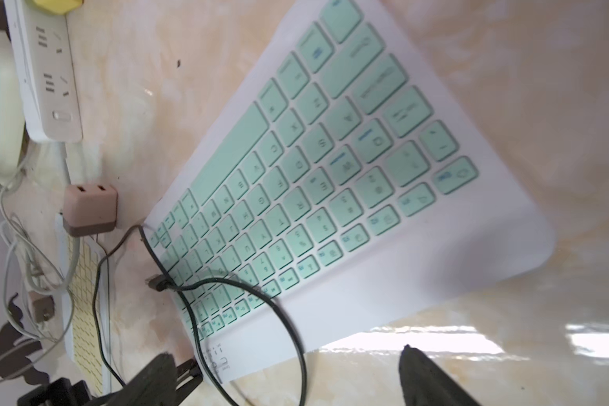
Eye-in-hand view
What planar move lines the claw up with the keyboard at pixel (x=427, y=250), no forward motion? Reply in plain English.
Jog 65 mm to the right and 20 mm up.
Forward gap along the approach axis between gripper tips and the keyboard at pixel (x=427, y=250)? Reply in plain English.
Approximately 41 mm.
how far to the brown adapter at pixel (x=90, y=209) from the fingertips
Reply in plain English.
Close to 266 mm.
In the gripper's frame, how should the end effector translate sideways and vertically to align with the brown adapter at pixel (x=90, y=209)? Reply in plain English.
To center the brown adapter at pixel (x=90, y=209) on the tool axis, the gripper moves 198 mm to the left and 25 mm down.
